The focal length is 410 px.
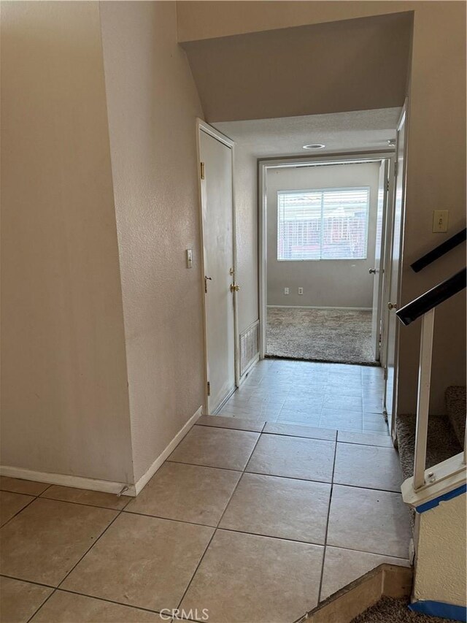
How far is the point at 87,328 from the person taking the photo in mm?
1862

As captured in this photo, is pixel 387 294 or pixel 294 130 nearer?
pixel 294 130

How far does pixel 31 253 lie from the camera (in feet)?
6.10

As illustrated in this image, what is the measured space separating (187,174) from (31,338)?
128cm

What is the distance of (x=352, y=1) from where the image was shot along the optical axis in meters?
2.01

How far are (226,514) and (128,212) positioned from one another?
1.39 metres

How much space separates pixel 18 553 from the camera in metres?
1.62

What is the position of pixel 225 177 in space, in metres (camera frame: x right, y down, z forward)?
(-0.07, -1.05, 3.24)

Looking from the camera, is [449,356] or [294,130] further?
[294,130]

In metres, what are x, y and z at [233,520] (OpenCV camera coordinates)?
(0.00, 0.89, 1.76)

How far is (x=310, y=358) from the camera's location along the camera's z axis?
4.50 m

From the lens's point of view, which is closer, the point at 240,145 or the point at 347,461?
the point at 347,461

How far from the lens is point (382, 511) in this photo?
5.81 feet

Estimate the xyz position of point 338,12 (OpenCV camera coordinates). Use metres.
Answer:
(0.52, -1.47, 2.04)

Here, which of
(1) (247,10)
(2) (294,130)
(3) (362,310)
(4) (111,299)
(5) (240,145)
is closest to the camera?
(4) (111,299)

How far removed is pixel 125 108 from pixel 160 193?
45 cm

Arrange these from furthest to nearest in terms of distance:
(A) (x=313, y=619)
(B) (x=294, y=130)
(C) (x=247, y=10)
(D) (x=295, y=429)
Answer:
1. (B) (x=294, y=130)
2. (D) (x=295, y=429)
3. (C) (x=247, y=10)
4. (A) (x=313, y=619)

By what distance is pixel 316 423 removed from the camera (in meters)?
2.98

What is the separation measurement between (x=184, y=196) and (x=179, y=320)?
28.8 inches

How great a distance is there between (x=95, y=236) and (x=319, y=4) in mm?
1598

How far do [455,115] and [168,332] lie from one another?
1821 millimetres

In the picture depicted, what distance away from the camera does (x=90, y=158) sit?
5.57 ft

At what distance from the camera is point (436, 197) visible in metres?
2.11
